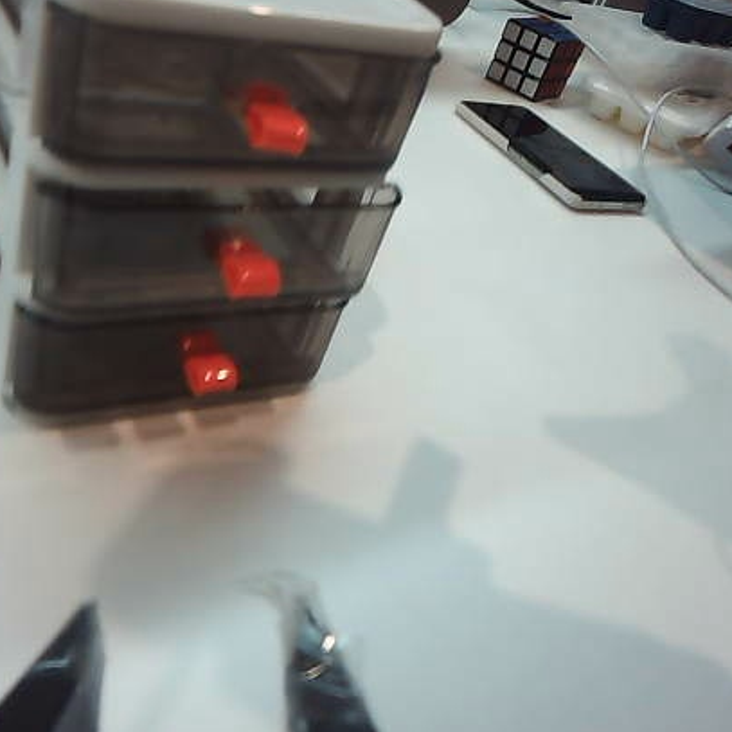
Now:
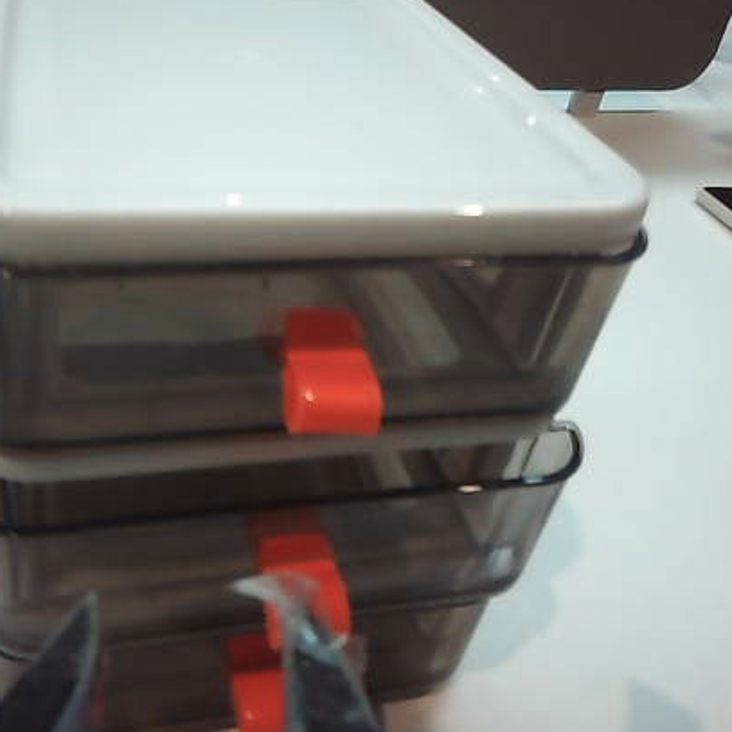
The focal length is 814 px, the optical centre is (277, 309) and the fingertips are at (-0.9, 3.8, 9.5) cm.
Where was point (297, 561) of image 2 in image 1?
[241, 252]
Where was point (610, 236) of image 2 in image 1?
[422, 48]
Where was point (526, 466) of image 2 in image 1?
[372, 199]
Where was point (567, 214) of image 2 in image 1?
[399, 32]
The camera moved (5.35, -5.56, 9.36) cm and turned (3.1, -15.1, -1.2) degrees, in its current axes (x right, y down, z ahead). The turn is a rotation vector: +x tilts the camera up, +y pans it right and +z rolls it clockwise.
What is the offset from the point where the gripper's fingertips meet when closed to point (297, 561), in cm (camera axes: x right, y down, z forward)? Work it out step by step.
In image 1: (241, 252)
Lens distortion: small
Corrected for the turn = (241, 252) rotated by (-3.1, 15.1, 1.2) degrees = (459, 297)
Disparity in y = 297 - 561 = -264 px
Pixels from centre = 297 - 309 = -12 px
Depth = (focal length * move down - pixels from centre * move ahead) / disparity = (814 * (-5.56) - (-12) * 9.36) / (-264) = (-4525.84 - (-112.32)) / (-264) = -4413.52 / (-264) = 16.7 cm
Right of the camera = (x - centre x) * depth / focal length = (297 - 277) * 16.7 / 814 = 0.4 cm
Down from the camera = (y - centre y) * depth / focal length = (561 - 309) * 16.7 / 814 = 5.2 cm
Offset = (right, down, depth) - fingertips = (0.4, 5.2, 16.7) - (-0.9, 3.8, 9.5) = (1.3, 1.4, 7.2) cm
Would closing now pinch that exact spot? no
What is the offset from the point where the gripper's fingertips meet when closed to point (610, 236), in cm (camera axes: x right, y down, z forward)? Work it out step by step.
In image 1: (422, 48)
Lens distortion: small
Corrected for the turn = (422, 48) rotated by (-3.1, 15.1, 1.2) degrees = (661, 81)
Disparity in y = 81 - 236 = -155 px
Pixels from centre = 81 - 309 = -228 px
Depth = (focal length * move down - pixels from centre * move ahead) / disparity = (814 * (-5.56) - (-228) * 9.36) / (-155) = (-4525.84 - (-2134.08)) / (-155) = -2391.76 / (-155) = 15.4 cm
Right of the camera = (x - centre x) * depth / focal length = (610 - 277) * 15.4 / 814 = 6.3 cm
Down from the camera = (y - centre y) * depth / focal length = (236 - 309) * 15.4 / 814 = -1.4 cm
Offset = (right, down, depth) - fingertips = (6.3, -1.4, 15.4) - (-0.9, 3.8, 9.5) = (7.2, -5.2, 5.9) cm
Would closing now pinch that exact spot? no
